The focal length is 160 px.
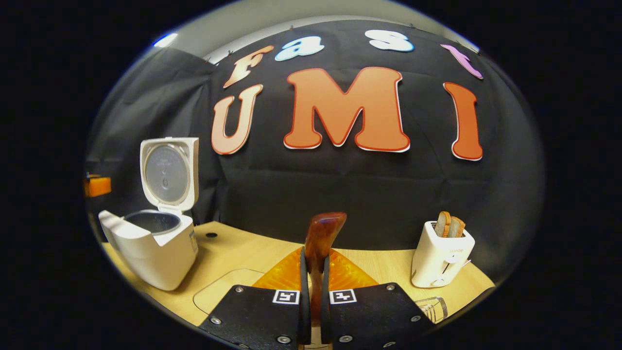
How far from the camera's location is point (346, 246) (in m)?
0.50

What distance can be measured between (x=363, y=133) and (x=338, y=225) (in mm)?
375

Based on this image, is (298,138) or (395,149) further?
(298,138)

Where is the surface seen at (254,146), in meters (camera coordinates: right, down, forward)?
(-0.209, -0.130, 0.516)

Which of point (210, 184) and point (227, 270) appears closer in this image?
point (227, 270)

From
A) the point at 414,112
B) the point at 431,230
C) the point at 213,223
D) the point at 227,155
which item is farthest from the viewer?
the point at 213,223

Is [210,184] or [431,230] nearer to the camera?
[431,230]

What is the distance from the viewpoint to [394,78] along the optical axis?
35.9cm

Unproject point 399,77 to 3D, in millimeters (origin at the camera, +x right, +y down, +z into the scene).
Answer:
(283, -381, 352)

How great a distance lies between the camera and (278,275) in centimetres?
8.7

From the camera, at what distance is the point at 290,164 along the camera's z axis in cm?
48.9

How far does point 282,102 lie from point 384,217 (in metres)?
0.54

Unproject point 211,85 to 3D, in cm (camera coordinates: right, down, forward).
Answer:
(-60.7, -62.5, 61.6)

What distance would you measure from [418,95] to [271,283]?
0.60m

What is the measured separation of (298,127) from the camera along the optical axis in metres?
0.46

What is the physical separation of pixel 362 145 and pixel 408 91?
27.4 cm

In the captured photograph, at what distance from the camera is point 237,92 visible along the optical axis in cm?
52.7

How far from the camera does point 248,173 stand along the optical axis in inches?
21.16

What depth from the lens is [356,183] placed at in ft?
1.46

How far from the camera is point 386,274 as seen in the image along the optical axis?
1.044 feet

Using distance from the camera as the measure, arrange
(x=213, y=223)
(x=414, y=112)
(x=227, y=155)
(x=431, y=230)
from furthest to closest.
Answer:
(x=213, y=223) → (x=227, y=155) → (x=414, y=112) → (x=431, y=230)

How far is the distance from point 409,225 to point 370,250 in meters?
0.17

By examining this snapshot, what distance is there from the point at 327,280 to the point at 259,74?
74.8cm
